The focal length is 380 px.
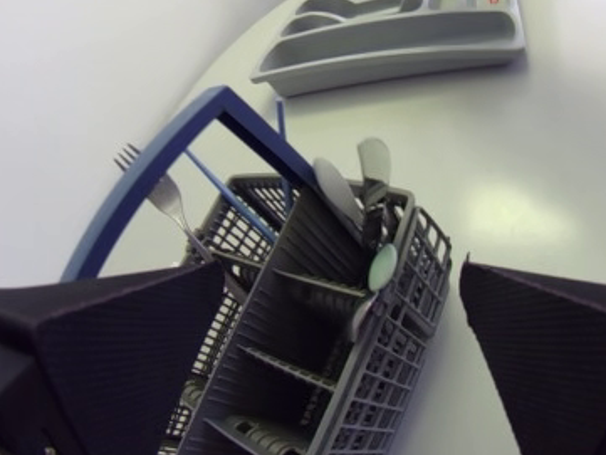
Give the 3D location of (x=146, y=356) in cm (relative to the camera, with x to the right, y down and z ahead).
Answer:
(-3.2, 2.7, 7.1)

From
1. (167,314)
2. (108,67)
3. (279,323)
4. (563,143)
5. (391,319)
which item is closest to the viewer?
(167,314)

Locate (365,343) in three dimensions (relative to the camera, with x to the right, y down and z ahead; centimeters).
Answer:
(2.8, 5.4, 16.9)

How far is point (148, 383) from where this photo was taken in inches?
2.80

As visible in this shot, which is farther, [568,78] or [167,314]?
[568,78]

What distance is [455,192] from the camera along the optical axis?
0.314m

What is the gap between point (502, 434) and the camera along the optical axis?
0.203 metres

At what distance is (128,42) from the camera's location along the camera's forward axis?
623 mm

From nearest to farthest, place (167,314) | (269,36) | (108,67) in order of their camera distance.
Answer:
(167,314), (108,67), (269,36)

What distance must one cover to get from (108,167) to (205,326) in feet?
2.158

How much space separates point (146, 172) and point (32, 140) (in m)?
0.550

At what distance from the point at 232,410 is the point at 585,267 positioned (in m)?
0.259

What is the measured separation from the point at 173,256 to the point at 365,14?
18.65 inches

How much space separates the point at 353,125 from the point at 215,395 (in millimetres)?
329

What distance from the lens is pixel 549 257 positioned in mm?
242

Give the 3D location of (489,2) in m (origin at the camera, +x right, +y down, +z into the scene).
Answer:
(0.256, -0.307, 0.413)

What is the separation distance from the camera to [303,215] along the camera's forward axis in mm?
236

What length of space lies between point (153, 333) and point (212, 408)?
0.503 feet

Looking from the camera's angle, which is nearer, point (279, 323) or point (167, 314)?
point (167, 314)

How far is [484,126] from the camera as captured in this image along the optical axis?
1.083 feet

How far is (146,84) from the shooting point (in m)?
0.679

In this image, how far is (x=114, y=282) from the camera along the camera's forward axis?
2.72 inches

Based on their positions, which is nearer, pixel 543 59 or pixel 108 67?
pixel 543 59
